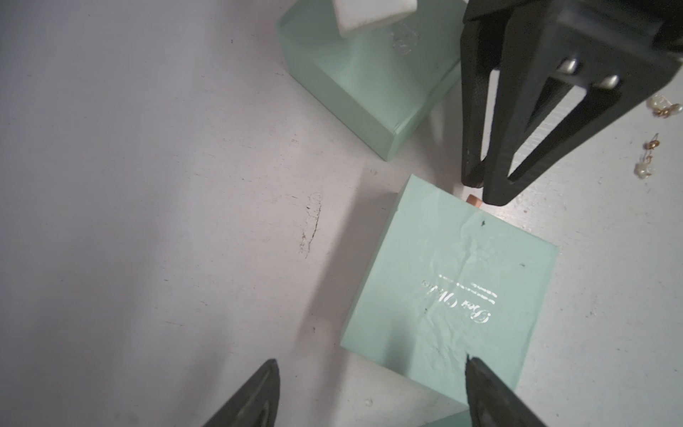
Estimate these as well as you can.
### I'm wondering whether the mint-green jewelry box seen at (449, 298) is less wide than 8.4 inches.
Yes

